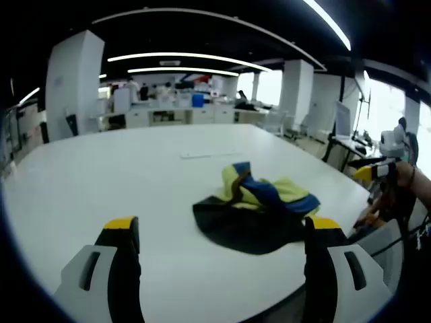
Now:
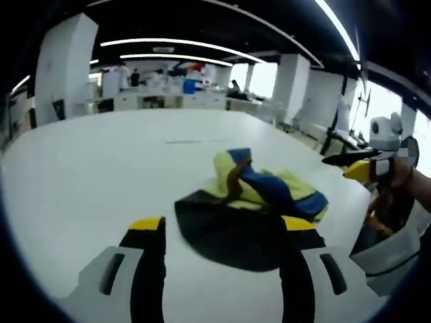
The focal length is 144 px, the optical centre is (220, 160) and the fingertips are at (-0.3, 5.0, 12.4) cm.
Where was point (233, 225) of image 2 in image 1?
[236, 220]
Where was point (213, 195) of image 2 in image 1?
[221, 199]
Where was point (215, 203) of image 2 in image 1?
[222, 204]
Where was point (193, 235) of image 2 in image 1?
[208, 228]
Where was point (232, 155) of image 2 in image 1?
[236, 168]
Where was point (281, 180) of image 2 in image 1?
[273, 187]
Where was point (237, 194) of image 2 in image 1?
[239, 197]
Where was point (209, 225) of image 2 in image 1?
[218, 220]
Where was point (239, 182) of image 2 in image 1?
[240, 188]
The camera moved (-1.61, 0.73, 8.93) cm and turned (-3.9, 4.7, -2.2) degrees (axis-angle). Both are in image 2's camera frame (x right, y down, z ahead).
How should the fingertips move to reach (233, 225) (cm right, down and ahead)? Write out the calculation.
Same point in image 1: (236, 220)
Lens distortion: small
Corrected for the turn = (236, 220) rotated by (3.9, -4.7, 2.2) degrees = (222, 209)
Parallax in y = 209 - 225 = -16 px
Pixels from centre = 209 - 160 = 49 px
Depth = (focal length * move down - pixels from centre * move ahead) / parallax = (144 * 0.73 - 49 * 8.93) / (-16) = (105.12 - 437.57) / (-16) = -332.45 / (-16) = 20.8 cm
Right of the camera: about 1.9 cm
Down from the camera: about 10.2 cm
Offset = (right, down, depth) - fingertips = (1.9, 10.2, 20.8) - (-0.3, 5.0, 12.4) = (2.2, 5.2, 8.4) cm
Is that point where the fingertips would close? no
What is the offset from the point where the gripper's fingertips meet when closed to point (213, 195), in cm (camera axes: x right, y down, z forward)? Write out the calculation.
Same point in image 1: (221, 199)
Lens distortion: small
Corrected for the turn = (221, 199) rotated by (3.9, -4.7, 2.2) degrees = (208, 189)
Parallax in y = 189 - 195 = -6 px, too small to triangulate
Depth by eye: about 27.6 cm
Right of the camera = (x - centre x) * depth / focal length = (213 - 220) * 27.6 / 144 = -1.3 cm
Down from the camera = (y - centre y) * depth / focal length = (195 - 160) * 27.6 / 144 = 6.7 cm
Offset = (right, down, depth) - fingertips = (-1.3, 6.7, 27.6) - (-0.3, 5.0, 12.4) = (-1.0, 1.7, 15.2) cm
Is that point where the fingertips would close? no
